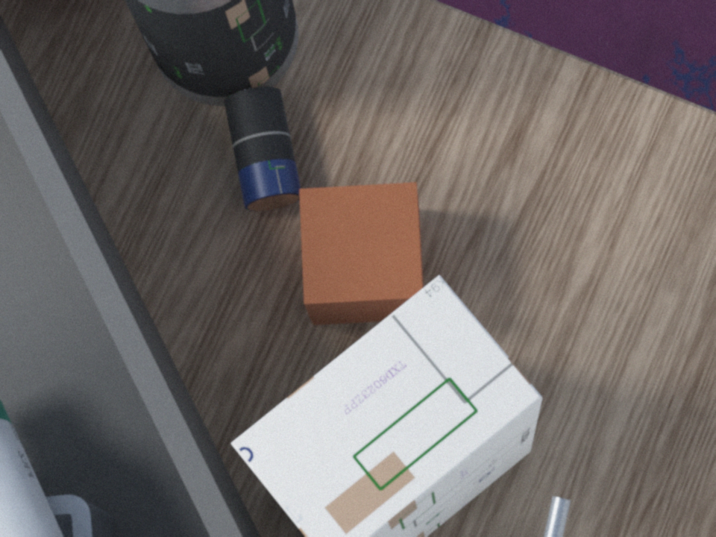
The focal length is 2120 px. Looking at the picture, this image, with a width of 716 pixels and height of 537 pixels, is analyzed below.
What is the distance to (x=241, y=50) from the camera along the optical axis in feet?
2.920

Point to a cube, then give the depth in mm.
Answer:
(359, 251), 891 mm

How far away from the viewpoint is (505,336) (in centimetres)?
93.1

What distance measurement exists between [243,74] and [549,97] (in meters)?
0.139

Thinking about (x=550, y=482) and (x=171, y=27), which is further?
(x=550, y=482)

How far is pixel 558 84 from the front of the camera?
0.953 metres

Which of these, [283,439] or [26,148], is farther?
[26,148]

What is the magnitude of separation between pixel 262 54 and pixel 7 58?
116 millimetres

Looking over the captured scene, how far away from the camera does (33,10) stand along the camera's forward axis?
38.32 inches

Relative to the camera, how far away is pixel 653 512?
911 millimetres

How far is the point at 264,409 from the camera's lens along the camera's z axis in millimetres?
930

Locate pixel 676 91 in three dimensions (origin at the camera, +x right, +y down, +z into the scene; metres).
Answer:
(0.264, -0.147, 1.752)

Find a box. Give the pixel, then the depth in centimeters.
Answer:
(397, 426), 76.1 centimeters

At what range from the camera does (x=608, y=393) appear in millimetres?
923

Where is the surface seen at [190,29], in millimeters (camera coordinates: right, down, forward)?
(-67, -96, 851)

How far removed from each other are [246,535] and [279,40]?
222 millimetres

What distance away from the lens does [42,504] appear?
82.8cm

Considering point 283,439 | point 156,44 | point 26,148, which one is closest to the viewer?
point 283,439

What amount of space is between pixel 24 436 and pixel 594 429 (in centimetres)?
25.0
